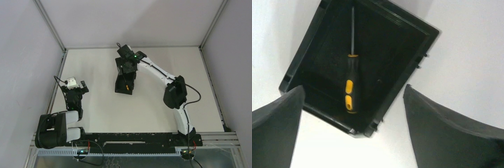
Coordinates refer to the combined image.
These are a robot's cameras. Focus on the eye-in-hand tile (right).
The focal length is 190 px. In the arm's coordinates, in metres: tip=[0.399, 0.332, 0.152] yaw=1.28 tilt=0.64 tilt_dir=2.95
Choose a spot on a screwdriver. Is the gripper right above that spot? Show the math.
Screwdriver: pixel (351, 82)
Going straight down, the gripper lands at: (360, 56)
Error right in the picture ≈ -0.012 m
Error up in the picture ≈ -0.033 m
Picture right, in the arm's axes = (cos(yaw), sin(yaw)) = (cos(1.28), sin(1.28)) = (0.287, 0.958)
Picture up, in the arm's axes = (-sin(yaw), cos(yaw)) = (-0.958, 0.287)
Move = error right × picture right + error up × picture up = -0.012 × (0.287, 0.958) + (-0.033) × (-0.958, 0.287) = (0.028, -0.021) m
Goal = tip + move = (0.399, 0.332) + (0.028, -0.021) = (0.427, 0.311) m
Distance to move = √(0.028² + (-0.021)²) = 0.035 m
Lined up (within 0.02 m)? 0.035 ≥ 0.02, so no
